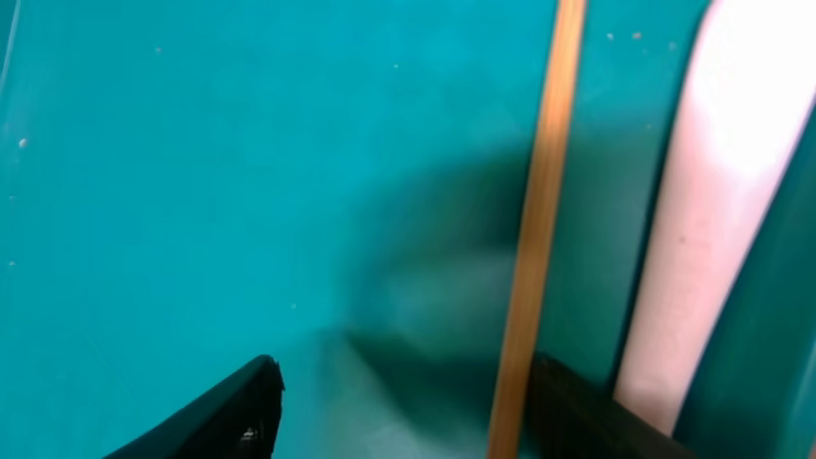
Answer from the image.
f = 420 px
How far must the arm move sideways so the gripper is aligned with the white plastic fork? Answer: The arm's lateral step to align the jaws with the white plastic fork is 0.067 m to the right.
aligned with the wooden stick within 0.021 m? Answer: no
Looking down the gripper's axis, how far ahead of the tips is the white plastic fork? Answer: To be level with the white plastic fork, the gripper must still advance 0.009 m.
Suppose you drive the end effector forward by 0.05 m. Would you still come up short of the wooden stick? Answer: no
